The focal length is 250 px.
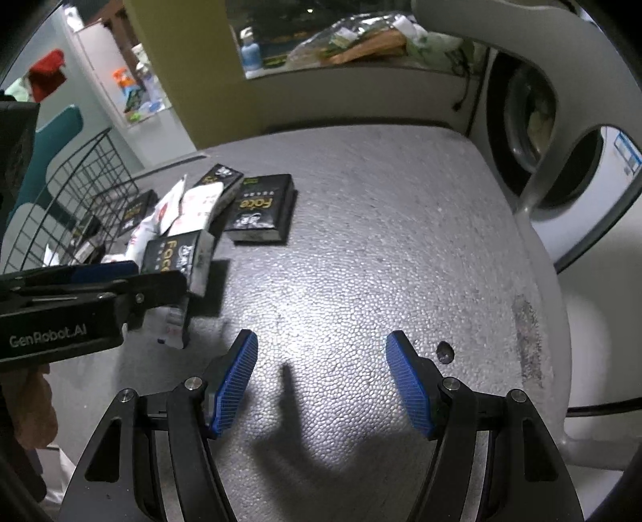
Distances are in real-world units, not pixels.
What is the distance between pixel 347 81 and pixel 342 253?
70.5cm

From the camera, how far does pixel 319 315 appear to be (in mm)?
167

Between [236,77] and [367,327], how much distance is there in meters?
0.758

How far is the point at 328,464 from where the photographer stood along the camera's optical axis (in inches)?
4.76

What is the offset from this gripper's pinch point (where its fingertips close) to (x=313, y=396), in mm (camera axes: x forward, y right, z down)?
(14, -6, 46)

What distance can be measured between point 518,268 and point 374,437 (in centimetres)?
17.2

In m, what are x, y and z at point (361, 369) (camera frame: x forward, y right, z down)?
(0.147, 0.026, 0.065)

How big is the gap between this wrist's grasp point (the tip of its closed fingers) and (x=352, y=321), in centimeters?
3.9

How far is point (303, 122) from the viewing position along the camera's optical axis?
746 mm

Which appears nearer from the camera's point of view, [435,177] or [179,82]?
[435,177]

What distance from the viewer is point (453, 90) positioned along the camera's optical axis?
0.562 m

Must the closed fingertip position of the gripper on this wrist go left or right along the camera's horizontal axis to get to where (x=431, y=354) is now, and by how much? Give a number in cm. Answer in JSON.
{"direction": "right", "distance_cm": 7.2}

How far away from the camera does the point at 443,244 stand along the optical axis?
17.7 centimetres

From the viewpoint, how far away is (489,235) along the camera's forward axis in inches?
6.90

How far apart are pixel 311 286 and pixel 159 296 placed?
10.3 centimetres

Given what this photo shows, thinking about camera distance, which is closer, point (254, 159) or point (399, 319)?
point (399, 319)

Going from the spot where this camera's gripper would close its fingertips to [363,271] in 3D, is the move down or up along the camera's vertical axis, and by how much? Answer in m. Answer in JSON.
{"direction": "up", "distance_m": 0.034}

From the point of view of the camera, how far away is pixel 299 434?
0.132 metres

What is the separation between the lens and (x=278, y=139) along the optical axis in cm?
26.3

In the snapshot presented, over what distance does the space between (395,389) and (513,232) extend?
172 millimetres

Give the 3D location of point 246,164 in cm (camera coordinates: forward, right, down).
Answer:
(24.9, -8.3, -11.5)

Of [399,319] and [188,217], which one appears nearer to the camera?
[399,319]

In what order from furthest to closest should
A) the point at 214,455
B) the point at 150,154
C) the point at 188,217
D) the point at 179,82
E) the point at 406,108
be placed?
the point at 150,154 > the point at 406,108 > the point at 179,82 > the point at 188,217 > the point at 214,455

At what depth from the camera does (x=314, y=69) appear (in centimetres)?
57.2

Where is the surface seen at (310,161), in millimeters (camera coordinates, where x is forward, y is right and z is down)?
(236, -11, -109)

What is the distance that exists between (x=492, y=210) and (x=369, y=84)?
2.183 ft

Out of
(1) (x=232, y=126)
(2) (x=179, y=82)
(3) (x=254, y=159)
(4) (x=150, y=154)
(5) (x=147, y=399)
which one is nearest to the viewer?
(5) (x=147, y=399)
